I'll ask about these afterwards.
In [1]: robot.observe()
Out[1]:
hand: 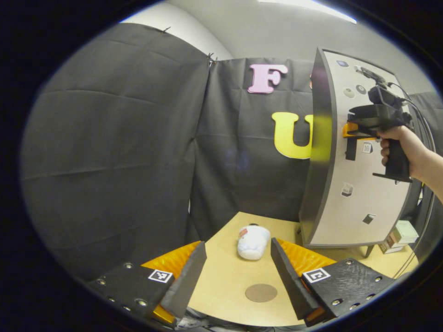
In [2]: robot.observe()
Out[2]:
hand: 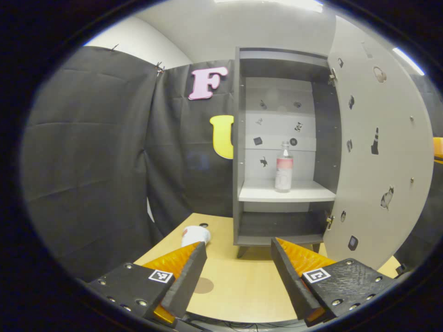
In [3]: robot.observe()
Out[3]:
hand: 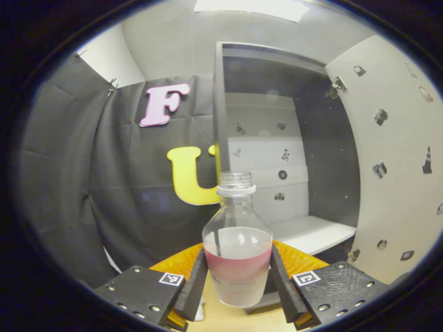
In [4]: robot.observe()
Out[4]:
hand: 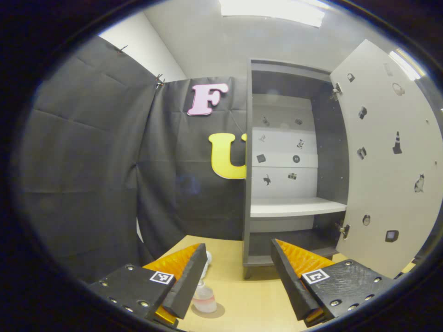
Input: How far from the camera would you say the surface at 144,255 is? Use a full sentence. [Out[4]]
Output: The surface at 144,255 is at a depth of 84.7 centimeters.
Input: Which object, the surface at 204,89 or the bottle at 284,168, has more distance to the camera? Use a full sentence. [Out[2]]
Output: Of the pair the surface at 204,89 and the bottle at 284,168, the one farther out is the surface at 204,89.
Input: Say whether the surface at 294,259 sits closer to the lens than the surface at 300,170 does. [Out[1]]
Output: yes
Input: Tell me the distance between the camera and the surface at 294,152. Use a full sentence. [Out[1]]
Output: The surface at 294,152 is at a depth of 63.5 centimeters.
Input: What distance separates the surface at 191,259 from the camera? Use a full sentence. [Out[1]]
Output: The surface at 191,259 appears at a camera distance of 9.1 centimeters.
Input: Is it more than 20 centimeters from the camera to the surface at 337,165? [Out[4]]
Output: yes
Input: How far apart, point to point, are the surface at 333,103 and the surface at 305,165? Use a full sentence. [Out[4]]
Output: As the crow flies, the surface at 333,103 to the surface at 305,165 is 40.5 centimeters.
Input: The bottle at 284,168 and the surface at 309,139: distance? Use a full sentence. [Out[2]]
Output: The distance of the bottle at 284,168 from the surface at 309,139 is about 13.4 centimeters.
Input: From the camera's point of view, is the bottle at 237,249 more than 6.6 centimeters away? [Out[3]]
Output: yes
